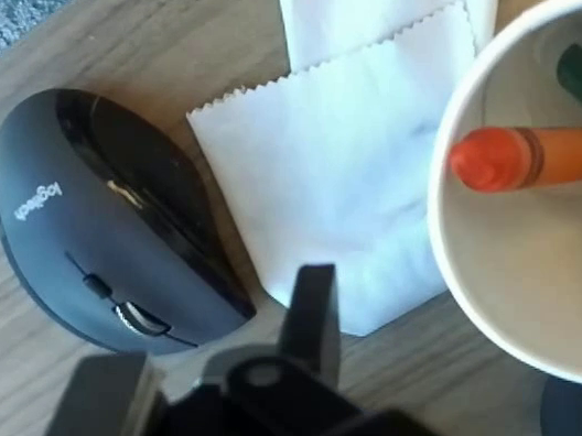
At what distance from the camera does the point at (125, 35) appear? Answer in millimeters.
293 millimetres from the camera.
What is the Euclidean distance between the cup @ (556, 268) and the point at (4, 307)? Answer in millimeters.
Around 224 millimetres.
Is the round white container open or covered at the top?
Open at the top
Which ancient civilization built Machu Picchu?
Machu Picchu was built by the Inca in the 15th century.
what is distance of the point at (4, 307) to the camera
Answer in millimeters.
Roughly 339 millimetres.
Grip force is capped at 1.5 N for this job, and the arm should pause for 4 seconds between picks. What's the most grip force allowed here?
The grip force is capped at 1.5 N.
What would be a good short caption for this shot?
Desk items seen from a gripper
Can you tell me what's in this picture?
A dark Logitech computer mouse sits on a wood-grain surface beside white paper with zigzag edges and a white container holding an orange crayon-like item, with dark gripper parts at the bottom.
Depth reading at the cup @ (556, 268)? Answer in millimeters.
That's 210 millimetres.
